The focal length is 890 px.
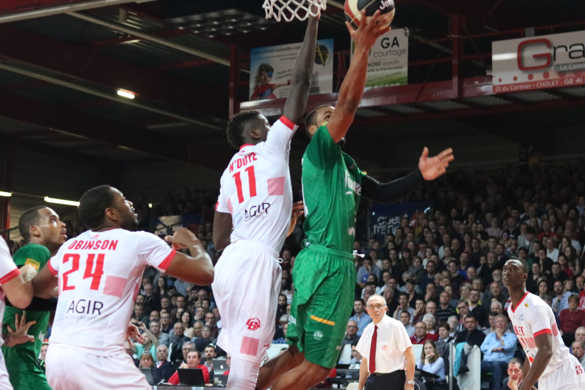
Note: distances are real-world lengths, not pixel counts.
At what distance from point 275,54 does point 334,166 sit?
13125 mm

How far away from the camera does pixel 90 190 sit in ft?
17.9

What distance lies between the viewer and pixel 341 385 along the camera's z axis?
574 inches

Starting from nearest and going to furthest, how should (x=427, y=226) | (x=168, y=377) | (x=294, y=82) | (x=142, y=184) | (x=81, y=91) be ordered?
(x=294, y=82)
(x=168, y=377)
(x=427, y=226)
(x=81, y=91)
(x=142, y=184)

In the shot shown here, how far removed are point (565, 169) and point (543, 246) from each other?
3.58 m

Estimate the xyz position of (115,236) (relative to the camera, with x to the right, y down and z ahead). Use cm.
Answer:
(-104, 24, 525)

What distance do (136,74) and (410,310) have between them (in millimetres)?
9269

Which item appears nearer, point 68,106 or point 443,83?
point 443,83

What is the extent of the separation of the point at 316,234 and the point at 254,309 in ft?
2.35

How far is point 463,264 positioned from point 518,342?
11.9 ft

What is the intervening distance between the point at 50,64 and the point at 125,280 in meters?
16.2

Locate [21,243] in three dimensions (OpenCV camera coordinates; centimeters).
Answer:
(-848, 153, 2781)

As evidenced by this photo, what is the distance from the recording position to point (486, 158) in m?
25.6

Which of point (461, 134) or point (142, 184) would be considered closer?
point (461, 134)

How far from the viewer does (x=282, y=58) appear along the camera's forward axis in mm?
18894

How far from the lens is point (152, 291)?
23.1 m

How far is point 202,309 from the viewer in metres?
20.4

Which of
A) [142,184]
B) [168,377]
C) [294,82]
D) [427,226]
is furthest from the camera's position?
[142,184]

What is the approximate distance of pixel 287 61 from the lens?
18.8 m

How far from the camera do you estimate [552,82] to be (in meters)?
16.3

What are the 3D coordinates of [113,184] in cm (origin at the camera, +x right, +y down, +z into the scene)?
(-671, -40, 3341)

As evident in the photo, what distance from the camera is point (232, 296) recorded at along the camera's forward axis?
5894mm
